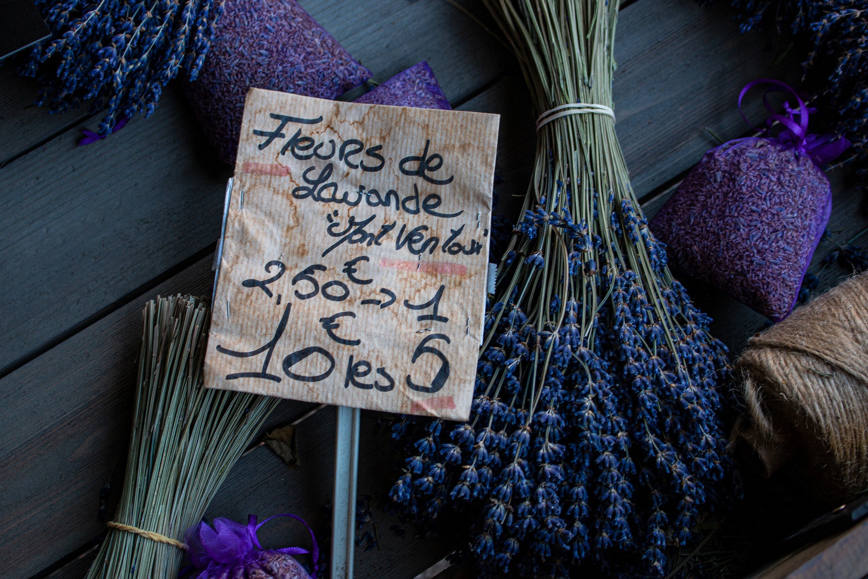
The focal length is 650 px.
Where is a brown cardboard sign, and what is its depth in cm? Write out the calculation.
Location: (356, 255)
Endpoints: (332, 404), (377, 107)
Size in pixels = √((377 − 332)² + (404 − 107)²) = 300 px
Real size ≈ 13.5 cm
Distance from the camera = focal length × real size ÷ size in pixels = 650 × 13.5 ÷ 300 = 29.2 cm
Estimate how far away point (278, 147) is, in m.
0.30
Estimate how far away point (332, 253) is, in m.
0.29
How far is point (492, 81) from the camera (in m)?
0.38
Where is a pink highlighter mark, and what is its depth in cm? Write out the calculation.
Location: (425, 267)
Endpoints: (380, 262), (466, 270)
Size in pixels = √((466 − 380)² + (270 − 262)²) = 86 px
Real size ≈ 3.9 cm
Distance from the camera = focal length × real size ÷ size in pixels = 650 × 3.9 ÷ 86 = 29.5 cm
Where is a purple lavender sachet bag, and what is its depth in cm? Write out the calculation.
Location: (753, 211)
Endpoints: (715, 286), (807, 107)
Size in pixels = √((807 − 715)² + (286 − 107)²) = 201 px
Real size ≈ 10.6 cm
Distance from the camera = focal length × real size ÷ size in pixels = 650 × 10.6 ÷ 201 = 34.3 cm
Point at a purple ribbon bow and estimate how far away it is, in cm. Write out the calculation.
Location: (795, 126)
Endpoints: (746, 84), (835, 158)
Size in pixels = √((835 − 746)² + (158 − 84)²) = 116 px
Real size ≈ 6.4 cm
Distance from the camera = focal length × real size ÷ size in pixels = 650 × 6.4 ÷ 116 = 35.9 cm
